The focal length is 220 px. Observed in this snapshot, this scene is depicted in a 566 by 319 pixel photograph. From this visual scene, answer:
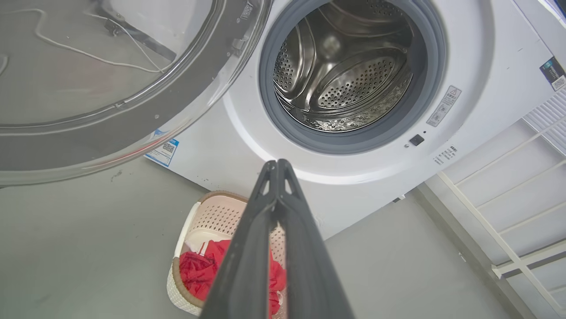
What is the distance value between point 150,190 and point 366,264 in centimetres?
81.8

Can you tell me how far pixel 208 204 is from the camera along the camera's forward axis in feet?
1.638

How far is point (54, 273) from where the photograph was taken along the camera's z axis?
369 millimetres

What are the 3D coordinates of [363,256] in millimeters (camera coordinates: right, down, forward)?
(334, 420, 876)

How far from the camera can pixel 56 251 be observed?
390mm

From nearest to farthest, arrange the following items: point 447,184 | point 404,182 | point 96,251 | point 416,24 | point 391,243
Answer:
point 416,24
point 96,251
point 404,182
point 391,243
point 447,184

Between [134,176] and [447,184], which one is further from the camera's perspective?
[447,184]

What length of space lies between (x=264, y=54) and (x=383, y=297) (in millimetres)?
909

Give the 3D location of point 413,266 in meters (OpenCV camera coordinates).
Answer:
(0.630, 0.542, 1.014)

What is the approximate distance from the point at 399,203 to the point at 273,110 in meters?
1.272

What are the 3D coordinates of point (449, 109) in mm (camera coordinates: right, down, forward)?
(334, -86, 422)

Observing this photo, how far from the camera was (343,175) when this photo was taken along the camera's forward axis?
55.0cm

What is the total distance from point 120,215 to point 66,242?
10.5cm

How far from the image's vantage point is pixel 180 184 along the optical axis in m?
0.625

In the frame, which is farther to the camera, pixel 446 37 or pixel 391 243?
pixel 391 243

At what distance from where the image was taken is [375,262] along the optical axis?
89.0 centimetres

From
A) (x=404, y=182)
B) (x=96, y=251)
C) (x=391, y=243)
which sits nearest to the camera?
(x=96, y=251)

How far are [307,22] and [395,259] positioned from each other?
3.427ft

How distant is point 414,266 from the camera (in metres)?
1.023

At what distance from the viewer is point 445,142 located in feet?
1.459

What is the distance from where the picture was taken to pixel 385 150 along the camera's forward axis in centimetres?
49.8

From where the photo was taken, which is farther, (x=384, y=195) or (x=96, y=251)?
(x=384, y=195)

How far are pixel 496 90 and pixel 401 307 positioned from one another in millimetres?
821
